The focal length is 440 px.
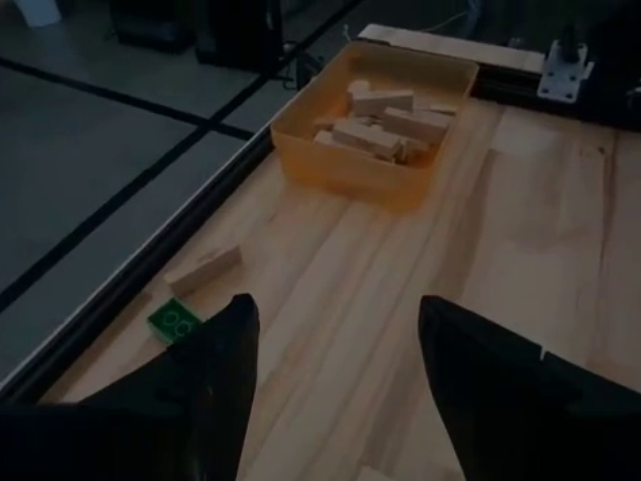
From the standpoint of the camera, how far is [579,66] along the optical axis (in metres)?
0.650

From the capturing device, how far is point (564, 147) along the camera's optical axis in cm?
56.1

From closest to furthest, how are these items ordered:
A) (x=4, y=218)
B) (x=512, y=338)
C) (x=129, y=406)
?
(x=129, y=406) → (x=512, y=338) → (x=4, y=218)

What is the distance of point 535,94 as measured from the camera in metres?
0.611

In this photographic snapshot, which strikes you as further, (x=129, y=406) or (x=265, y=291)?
(x=265, y=291)

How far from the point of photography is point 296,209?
488 millimetres

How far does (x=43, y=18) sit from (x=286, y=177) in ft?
10.648

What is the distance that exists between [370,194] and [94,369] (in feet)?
1.048

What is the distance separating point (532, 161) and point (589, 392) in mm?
543

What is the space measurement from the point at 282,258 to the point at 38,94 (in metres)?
2.499

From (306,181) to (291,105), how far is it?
9.4 cm

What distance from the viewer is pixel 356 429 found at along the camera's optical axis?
12.87 inches

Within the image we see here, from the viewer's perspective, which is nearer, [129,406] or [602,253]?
[129,406]

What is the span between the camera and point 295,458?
0.313 metres

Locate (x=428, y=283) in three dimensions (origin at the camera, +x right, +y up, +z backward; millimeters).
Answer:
(103, -41, -418)

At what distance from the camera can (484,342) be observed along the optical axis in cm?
8.0

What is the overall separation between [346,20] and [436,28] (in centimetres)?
58.3

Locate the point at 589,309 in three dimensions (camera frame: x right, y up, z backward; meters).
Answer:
(0.242, -0.062, -0.397)

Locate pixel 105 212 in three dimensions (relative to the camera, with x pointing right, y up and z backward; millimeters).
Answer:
(-842, 111, -1674)

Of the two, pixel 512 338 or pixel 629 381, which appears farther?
pixel 629 381

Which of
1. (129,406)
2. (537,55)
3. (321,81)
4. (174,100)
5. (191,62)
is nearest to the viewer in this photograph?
(129,406)

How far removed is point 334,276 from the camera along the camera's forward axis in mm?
425

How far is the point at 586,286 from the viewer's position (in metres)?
0.415
